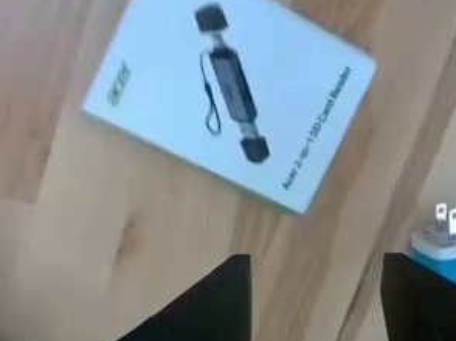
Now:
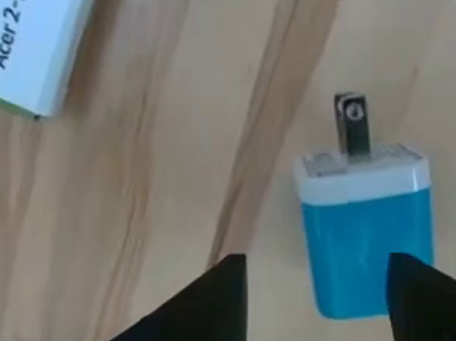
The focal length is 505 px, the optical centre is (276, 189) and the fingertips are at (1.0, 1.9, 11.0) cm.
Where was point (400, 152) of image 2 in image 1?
out of view
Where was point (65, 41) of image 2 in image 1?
[321, 177]
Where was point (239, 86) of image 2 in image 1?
[385, 195]
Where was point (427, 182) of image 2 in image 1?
out of view
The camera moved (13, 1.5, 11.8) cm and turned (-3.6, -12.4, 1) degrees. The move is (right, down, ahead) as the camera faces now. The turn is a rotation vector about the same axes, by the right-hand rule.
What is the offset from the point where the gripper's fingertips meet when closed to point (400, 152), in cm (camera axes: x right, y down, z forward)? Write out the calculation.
Match in image 1: out of view, so can't triangulate
Depth by eye ~ 13.9 cm
Right of the camera = (x - centre x) * depth / focal length = (400 - 276) * 13.9 / 505 = 3.4 cm
Down from the camera = (y - centre y) * depth / focal length = (152 - 189) * 13.9 / 505 = -1.0 cm
From the fingertips = (right, down, depth) - fingertips = (3.4, -1.0, 13.9) - (1.0, 1.9, 11.0) = (2.4, -2.9, 2.9) cm
Between the fingers? no
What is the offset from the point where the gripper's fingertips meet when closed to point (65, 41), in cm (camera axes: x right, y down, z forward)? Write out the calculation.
Match in image 1: (321, 177)
Lens distortion: small
Corrected for the turn = (321, 177) rotated by (3.6, 12.4, -1) degrees = (435, 142)
Parallax in x = 435 - 65 = 370 px
Pixels from centre = 435 - 276 = 159 px
Depth = (focal length * move right - pixels from centre * move ahead) / parallax = (505 * 13 - 159 * 11.8) / 370 = (6565 - 1876.2) / 370 = 4688.8 / 370 = 12.7 cm
Right of the camera = (x - centre x) * depth / focal length = (65 - 276) * 12.7 / 505 = -5.3 cm
Down from the camera = (y - centre y) * depth / focal length = (41 - 189) * 12.7 / 505 = -3.7 cm
From the fingertips = (right, down, depth) - fingertips = (-5.3, -3.7, 12.7) - (1.0, 1.9, 11.0) = (-6.3, -5.6, 1.7) cm
Between the fingers? no
